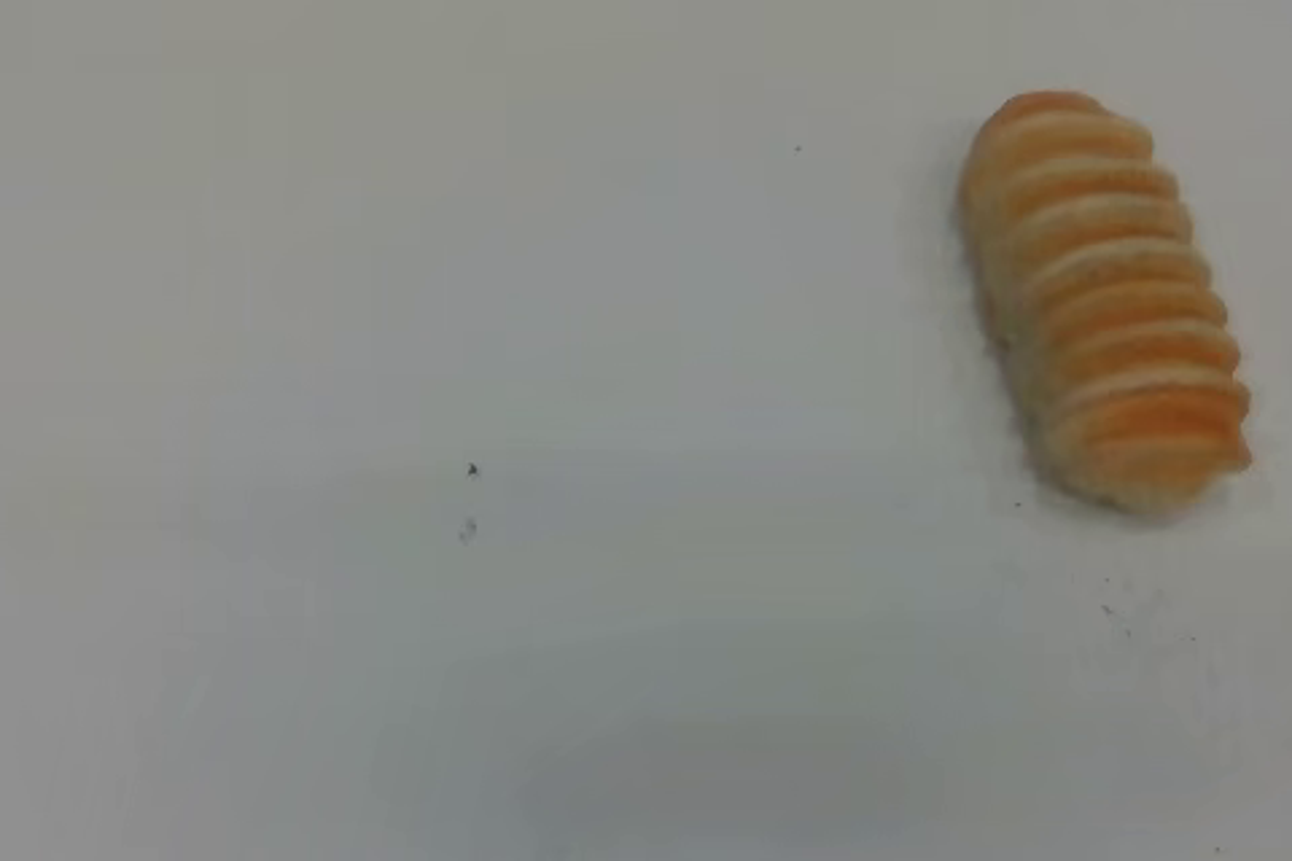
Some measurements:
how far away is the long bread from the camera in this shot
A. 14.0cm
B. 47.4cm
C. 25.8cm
B.
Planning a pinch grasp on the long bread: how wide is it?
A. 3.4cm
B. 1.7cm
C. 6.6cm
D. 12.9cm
C.
